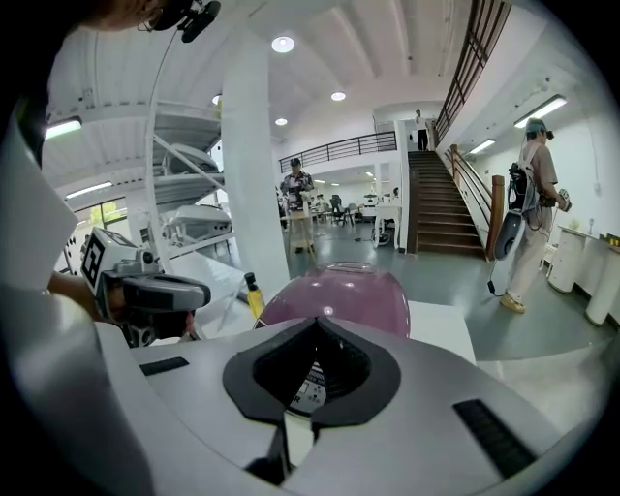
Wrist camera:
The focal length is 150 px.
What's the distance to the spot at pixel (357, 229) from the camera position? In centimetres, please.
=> 428 centimetres.
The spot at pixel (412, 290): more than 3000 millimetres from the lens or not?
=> No.
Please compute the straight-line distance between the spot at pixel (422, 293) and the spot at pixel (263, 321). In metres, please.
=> 1.59 metres.
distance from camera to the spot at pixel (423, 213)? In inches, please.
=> 99 inches.
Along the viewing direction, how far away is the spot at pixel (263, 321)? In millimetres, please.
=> 221 millimetres.
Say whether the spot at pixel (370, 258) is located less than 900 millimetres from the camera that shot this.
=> No.
